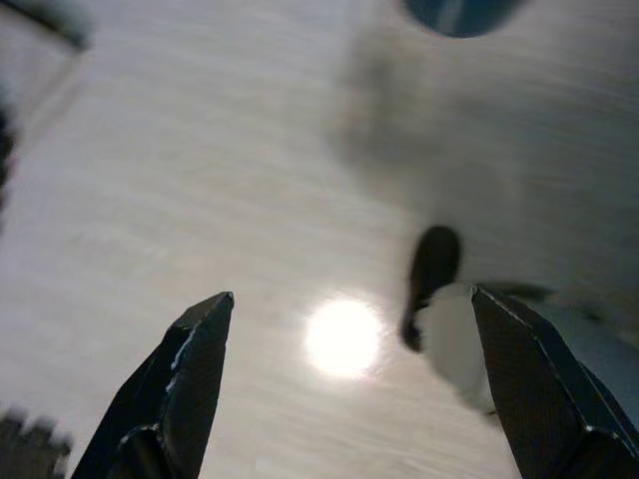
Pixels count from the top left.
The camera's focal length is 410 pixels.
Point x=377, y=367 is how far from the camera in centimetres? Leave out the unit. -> 62.2
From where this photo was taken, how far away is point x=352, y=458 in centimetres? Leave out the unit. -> 64.0
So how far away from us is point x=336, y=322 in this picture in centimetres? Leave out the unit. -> 62.3
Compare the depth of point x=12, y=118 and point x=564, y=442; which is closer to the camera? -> point x=564, y=442
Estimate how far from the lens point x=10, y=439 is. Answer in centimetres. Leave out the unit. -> 74.3
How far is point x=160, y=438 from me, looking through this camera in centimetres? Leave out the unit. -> 6.6
